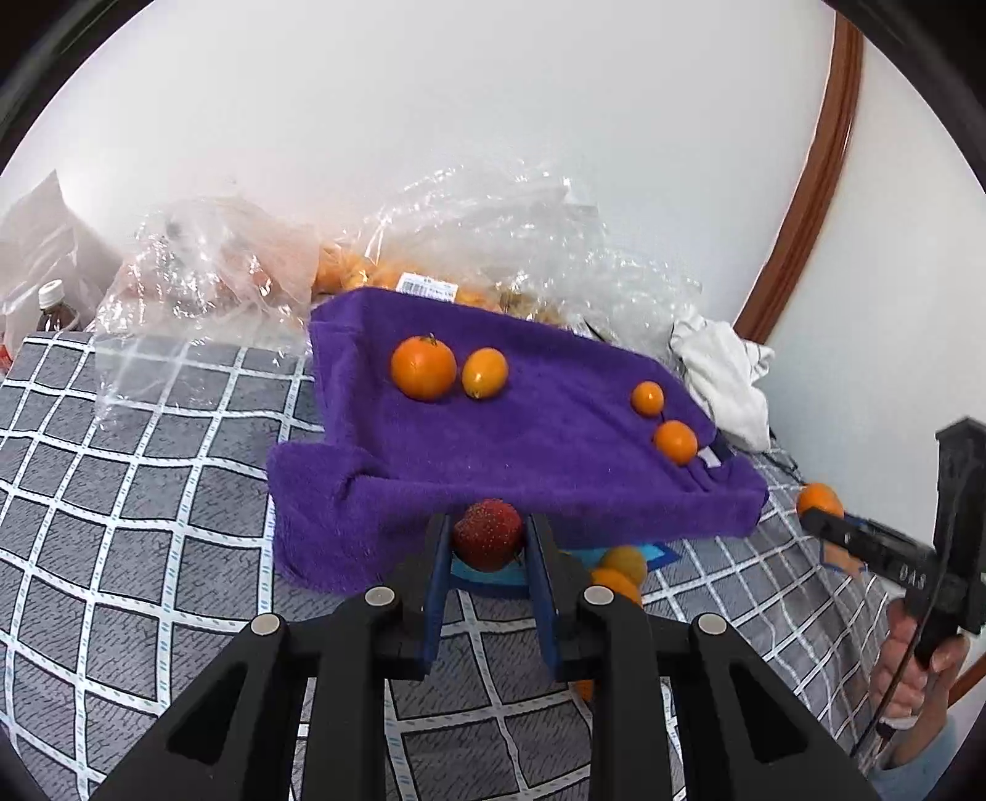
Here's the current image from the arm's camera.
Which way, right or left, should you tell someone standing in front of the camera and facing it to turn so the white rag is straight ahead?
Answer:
left
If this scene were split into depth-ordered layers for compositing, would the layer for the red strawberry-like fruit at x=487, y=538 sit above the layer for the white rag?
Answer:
yes
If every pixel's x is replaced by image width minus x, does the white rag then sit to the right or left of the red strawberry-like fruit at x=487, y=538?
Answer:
left
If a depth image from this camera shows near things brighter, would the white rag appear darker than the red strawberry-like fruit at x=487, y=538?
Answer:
yes
